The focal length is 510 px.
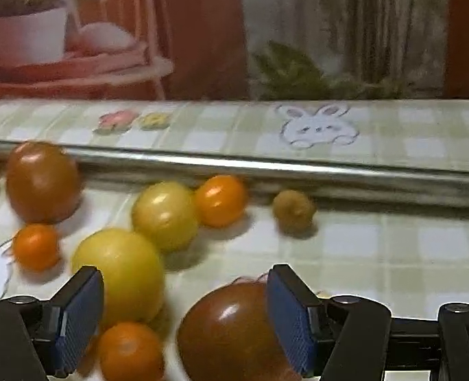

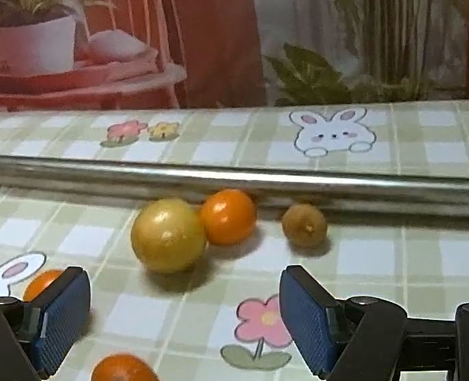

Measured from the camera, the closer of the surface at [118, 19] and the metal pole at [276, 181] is the metal pole at [276, 181].
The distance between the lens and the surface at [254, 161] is 42 centimetres.
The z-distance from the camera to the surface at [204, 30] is 66 centimetres.
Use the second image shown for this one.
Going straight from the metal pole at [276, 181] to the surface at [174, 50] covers 40 centimetres.
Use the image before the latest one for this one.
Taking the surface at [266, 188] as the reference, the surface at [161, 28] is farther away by 31 centimetres.
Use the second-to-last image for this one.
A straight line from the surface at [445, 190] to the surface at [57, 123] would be 38 centimetres long.
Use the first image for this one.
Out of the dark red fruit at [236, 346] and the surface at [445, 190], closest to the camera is the dark red fruit at [236, 346].
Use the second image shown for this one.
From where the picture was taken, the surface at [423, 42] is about 61 centimetres away.
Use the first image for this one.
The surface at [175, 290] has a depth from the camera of 31 centimetres.
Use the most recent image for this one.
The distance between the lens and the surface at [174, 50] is 68 centimetres.
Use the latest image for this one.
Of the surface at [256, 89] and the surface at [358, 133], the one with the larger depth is the surface at [256, 89].
